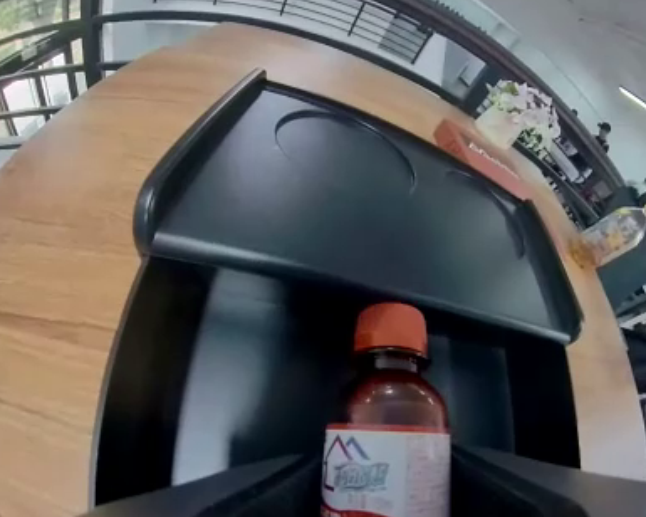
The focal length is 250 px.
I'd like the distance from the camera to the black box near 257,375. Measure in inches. 4.8
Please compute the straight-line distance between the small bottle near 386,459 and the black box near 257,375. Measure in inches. 3.3
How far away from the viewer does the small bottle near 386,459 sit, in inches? 2.3
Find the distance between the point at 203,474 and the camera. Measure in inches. 3.5
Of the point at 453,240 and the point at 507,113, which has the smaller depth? point at 453,240
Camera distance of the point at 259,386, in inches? 4.7
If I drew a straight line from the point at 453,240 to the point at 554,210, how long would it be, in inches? 25.6
